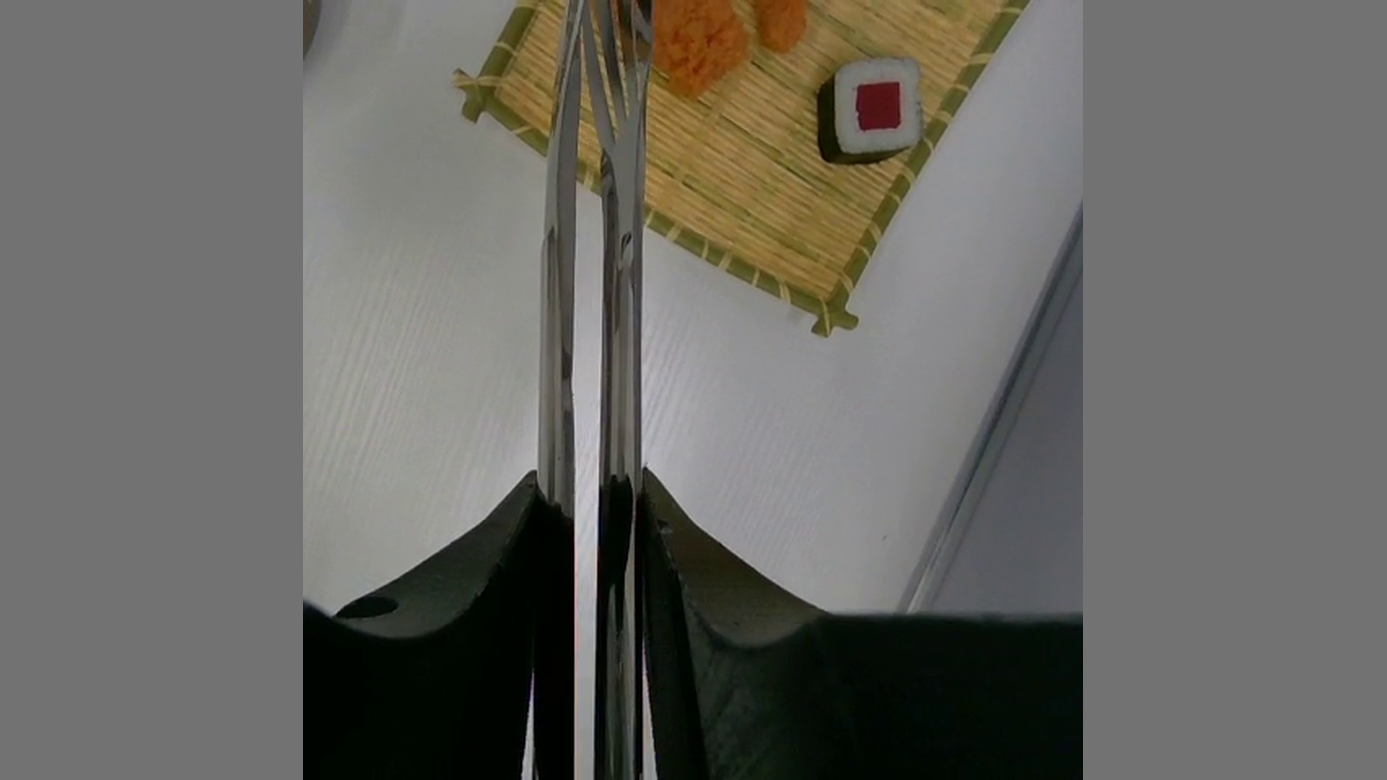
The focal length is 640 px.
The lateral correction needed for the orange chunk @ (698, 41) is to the right.
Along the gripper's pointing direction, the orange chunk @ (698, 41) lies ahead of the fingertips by 0.215 meters.
